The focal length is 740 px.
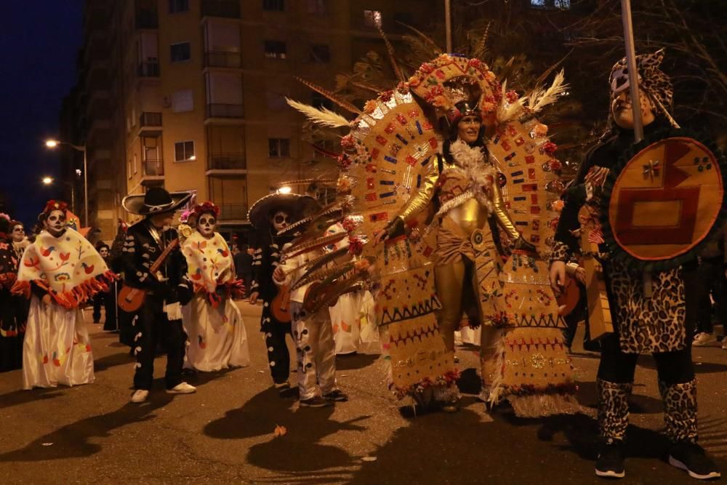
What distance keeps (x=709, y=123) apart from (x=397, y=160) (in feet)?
40.8

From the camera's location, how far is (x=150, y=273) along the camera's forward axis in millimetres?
7535

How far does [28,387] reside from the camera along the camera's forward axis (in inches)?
335

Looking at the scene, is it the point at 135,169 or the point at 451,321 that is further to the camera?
the point at 135,169

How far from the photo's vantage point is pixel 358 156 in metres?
6.03

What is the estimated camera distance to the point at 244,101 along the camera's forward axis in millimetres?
39844

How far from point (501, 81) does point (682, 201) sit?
3.10 metres

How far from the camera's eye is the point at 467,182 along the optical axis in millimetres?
5945

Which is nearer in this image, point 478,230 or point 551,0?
point 478,230

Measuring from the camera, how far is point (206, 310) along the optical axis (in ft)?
30.6

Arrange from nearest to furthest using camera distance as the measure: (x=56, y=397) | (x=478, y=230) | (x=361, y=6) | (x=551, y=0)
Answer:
(x=478, y=230) → (x=56, y=397) → (x=551, y=0) → (x=361, y=6)

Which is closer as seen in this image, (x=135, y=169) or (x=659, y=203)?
(x=659, y=203)

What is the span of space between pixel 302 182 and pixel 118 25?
2008 inches

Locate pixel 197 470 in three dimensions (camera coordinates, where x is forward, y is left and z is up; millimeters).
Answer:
(4914, 1102, -1514)

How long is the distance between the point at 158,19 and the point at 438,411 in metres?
40.9

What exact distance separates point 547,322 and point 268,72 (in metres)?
36.0

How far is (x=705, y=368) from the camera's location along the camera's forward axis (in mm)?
7773

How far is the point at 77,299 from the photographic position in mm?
8719

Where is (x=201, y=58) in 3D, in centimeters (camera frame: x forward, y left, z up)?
(4044, 887, 1004)

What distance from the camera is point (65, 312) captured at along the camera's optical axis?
874cm

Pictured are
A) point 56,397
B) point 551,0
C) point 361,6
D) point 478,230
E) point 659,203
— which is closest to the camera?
point 659,203

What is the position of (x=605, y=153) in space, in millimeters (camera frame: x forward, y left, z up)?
(4578, -1498, 548)

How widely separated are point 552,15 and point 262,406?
14.3 meters
